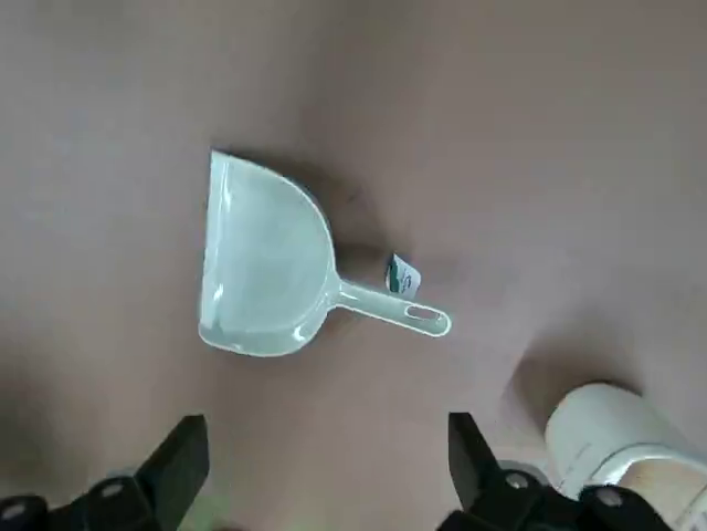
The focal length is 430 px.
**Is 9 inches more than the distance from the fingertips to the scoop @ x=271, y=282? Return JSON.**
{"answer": false}

